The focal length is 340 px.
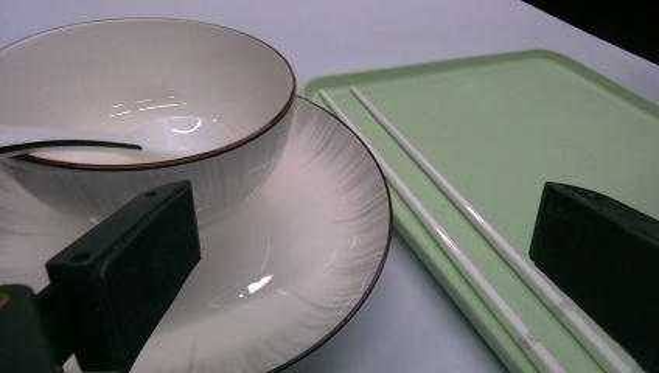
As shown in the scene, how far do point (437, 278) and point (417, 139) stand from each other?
121mm

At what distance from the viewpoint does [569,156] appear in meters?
0.282

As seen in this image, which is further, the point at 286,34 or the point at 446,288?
the point at 286,34

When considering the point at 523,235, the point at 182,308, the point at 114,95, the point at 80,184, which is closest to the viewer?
the point at 80,184

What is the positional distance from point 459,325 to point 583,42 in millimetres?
554

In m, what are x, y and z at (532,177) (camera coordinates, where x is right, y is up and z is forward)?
(0.152, 0.007, 0.252)

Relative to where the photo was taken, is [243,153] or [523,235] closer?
[243,153]

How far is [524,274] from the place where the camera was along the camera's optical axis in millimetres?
187

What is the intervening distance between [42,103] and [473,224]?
0.230m

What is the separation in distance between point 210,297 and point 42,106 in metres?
0.110

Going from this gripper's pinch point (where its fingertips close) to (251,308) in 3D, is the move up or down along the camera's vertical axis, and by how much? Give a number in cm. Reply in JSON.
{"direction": "down", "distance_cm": 5.1}

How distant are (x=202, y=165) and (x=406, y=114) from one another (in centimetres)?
20.8

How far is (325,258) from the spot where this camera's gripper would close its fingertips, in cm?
6.4

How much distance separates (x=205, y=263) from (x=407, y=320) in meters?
0.100

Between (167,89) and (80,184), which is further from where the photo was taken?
(167,89)

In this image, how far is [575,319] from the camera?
171 millimetres

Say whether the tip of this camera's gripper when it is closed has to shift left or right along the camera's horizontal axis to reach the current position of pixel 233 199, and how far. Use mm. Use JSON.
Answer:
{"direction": "left", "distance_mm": 49}

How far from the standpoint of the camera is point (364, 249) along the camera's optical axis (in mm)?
158

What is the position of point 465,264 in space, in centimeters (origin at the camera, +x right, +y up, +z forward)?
(7.5, -4.3, 18.5)

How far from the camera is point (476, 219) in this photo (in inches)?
8.29

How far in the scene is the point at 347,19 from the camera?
40.3 cm

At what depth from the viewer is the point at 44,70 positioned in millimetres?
146

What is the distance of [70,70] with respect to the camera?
15.5 centimetres

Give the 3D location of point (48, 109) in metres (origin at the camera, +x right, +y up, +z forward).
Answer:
(-0.123, 0.034, 0.147)

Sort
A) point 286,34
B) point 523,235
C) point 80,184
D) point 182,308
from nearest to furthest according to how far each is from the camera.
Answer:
point 80,184
point 182,308
point 523,235
point 286,34

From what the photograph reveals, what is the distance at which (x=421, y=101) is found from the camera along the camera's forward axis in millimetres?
298

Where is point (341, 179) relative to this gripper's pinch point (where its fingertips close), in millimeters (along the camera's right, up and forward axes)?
(-3, 6, 84)
